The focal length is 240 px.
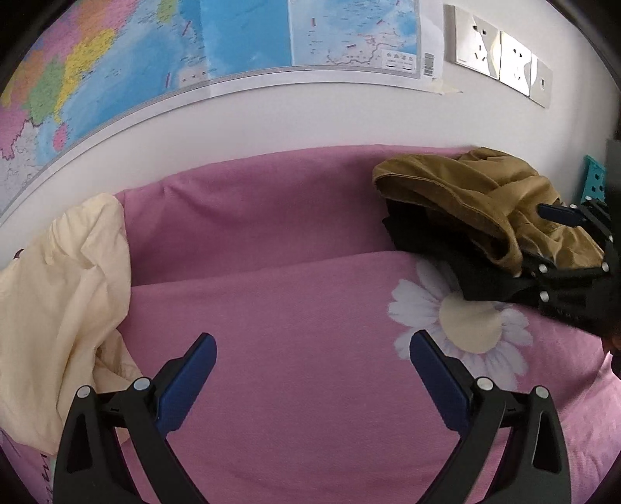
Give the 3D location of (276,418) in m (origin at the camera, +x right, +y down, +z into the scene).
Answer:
(-0.019, 0.096, 0.131)

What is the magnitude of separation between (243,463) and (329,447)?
56 millimetres

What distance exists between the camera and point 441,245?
18.4 centimetres

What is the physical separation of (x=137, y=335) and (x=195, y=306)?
6.4 cm

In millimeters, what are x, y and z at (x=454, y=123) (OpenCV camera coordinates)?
(184, -181, 216)

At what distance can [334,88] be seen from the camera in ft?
0.601

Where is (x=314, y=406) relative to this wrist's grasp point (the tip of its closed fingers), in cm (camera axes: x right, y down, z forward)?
(0.5, 5.3, 0.4)

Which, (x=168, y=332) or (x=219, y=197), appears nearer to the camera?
(x=168, y=332)

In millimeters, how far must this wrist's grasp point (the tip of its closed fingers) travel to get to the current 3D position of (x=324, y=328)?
43

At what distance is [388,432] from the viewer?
0.387ft

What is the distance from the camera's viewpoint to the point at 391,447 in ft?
0.362

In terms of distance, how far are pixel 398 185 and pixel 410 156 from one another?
0.051 m

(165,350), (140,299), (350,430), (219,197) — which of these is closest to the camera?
(350,430)

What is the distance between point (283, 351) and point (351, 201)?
176 millimetres

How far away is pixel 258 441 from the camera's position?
0.121m

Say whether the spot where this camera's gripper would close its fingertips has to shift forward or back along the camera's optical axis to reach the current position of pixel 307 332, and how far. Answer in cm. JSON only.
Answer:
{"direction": "forward", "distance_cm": 3.8}

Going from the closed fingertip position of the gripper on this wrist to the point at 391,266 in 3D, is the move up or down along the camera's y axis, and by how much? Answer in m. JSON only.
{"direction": "up", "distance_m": 0.036}

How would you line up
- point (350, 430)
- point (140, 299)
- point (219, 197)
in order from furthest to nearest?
point (219, 197) → point (140, 299) → point (350, 430)

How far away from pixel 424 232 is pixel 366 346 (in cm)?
12.1

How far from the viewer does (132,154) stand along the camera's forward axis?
18.5 cm

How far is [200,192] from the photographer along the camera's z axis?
22.1 cm

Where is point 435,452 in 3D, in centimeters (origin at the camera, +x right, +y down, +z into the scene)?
(8.2, 11.7, 10.2)

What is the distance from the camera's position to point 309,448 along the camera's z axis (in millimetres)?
115

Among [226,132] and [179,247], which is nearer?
[226,132]

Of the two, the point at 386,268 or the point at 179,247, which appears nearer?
the point at 386,268

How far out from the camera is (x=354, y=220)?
266mm

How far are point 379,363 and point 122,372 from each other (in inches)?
7.31
